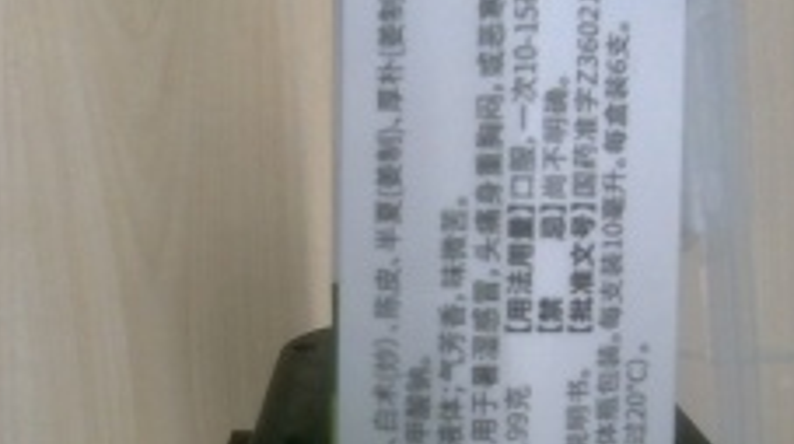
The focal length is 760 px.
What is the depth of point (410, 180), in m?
0.07
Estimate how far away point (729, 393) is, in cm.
28.2
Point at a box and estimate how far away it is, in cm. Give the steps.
Position in the image: (505, 267)
Edges: (338, 332), (677, 337)
Size in pixels = √((677 − 338)² + (337 − 332)²) = 339 px
Actual size ≈ 3.1 cm
Distance = focal length × actual size / size in pixels = 760 × 3.1 / 339 = 6.9 cm
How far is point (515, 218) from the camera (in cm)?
6.5
